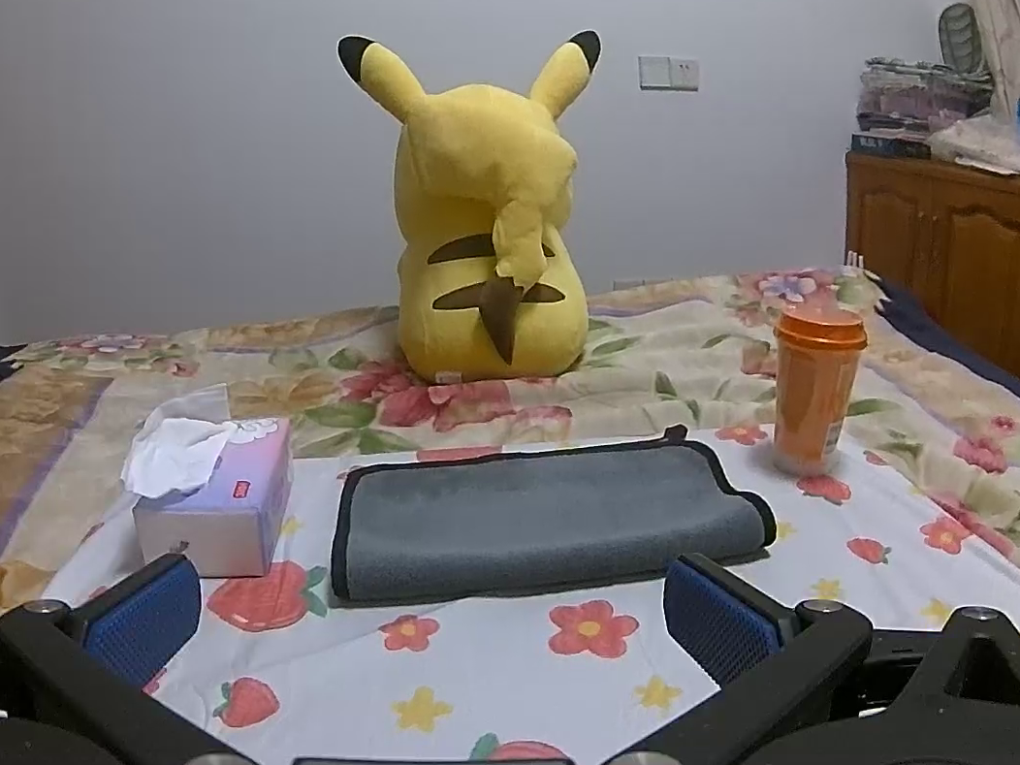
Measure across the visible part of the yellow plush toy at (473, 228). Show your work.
True size ≈ 34.9 cm
Edges: (470, 85), (477, 378)
Size in pixels = √((477 − 470)² + (378 − 85)²) = 293 px
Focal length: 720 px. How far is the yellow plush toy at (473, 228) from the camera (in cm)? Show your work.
Distance = focal length × true size / size in pixels = 720 × 34.9 / 293 = 85.8 cm
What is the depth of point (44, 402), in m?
0.782
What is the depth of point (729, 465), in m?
0.588
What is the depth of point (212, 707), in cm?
35.0
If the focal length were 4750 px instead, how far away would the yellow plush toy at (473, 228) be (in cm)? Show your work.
Distance = focal length × true size / size in pixels = 4750 × 34.9 / 293 = 565.8 cm
